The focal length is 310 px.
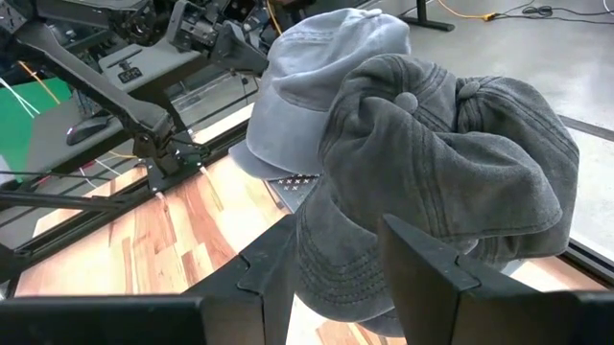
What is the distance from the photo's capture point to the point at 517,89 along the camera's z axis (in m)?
0.221

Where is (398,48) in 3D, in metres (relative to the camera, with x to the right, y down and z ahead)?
(0.075, -0.110, 0.273)

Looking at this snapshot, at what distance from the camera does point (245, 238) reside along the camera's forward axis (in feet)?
1.706

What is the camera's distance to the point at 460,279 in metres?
0.062

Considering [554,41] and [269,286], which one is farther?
[554,41]

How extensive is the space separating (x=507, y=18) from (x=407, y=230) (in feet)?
10.958

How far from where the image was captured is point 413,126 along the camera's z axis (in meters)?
0.177

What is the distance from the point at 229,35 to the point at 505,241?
14.91 inches

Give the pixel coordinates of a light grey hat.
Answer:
(317, 66)

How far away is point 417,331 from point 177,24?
17.04 inches

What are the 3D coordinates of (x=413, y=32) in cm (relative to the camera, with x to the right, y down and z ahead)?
(99.0, -139.7, 306.0)

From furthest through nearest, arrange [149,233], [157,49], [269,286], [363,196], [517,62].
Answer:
[517,62]
[157,49]
[149,233]
[363,196]
[269,286]

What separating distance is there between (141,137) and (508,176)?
640 mm

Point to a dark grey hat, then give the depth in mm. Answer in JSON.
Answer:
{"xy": [450, 144], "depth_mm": 180}

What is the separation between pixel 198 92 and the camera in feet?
11.747

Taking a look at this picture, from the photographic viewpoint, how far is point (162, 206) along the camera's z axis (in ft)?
2.158

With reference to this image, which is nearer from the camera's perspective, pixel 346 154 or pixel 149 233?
pixel 346 154

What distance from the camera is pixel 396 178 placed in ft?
0.616

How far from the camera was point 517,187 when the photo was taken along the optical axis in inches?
6.46
